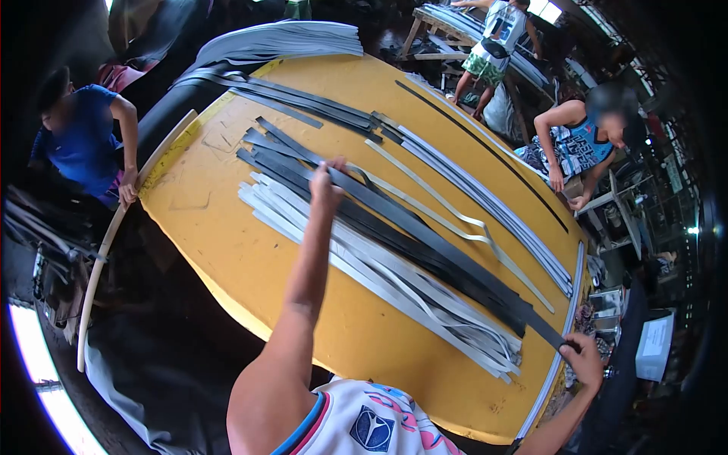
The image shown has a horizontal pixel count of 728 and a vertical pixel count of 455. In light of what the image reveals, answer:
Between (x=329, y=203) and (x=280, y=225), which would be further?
(x=280, y=225)

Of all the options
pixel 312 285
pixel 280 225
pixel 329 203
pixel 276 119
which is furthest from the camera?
pixel 276 119

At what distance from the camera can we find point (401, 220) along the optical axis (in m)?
0.48

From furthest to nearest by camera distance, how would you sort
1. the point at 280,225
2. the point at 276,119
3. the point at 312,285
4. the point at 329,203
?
the point at 276,119 > the point at 280,225 > the point at 329,203 > the point at 312,285

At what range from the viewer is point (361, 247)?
2.146 ft

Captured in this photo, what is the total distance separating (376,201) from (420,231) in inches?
4.39

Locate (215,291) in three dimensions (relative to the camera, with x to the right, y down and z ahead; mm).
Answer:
(-430, 151, 587)

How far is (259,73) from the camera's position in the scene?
0.74 m

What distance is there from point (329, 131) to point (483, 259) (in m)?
0.69

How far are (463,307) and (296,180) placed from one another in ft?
2.10

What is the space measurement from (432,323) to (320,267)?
1.248 feet

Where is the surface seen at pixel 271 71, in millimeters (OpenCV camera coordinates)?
(-384, -733, 758)

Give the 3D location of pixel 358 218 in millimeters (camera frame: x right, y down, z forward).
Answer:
(-5, -66, 691)

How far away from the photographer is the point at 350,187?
521 millimetres

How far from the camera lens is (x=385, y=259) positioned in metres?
0.65

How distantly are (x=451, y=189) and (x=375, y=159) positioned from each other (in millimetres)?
289

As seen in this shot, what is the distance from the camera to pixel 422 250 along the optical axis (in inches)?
27.18

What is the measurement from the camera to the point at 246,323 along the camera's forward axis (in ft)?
1.94

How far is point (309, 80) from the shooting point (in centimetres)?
79.2

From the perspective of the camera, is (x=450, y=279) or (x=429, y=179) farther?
(x=429, y=179)

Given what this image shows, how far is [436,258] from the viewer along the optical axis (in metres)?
0.69

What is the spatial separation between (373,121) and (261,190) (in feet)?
1.55

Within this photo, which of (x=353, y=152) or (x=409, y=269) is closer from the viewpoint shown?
(x=409, y=269)
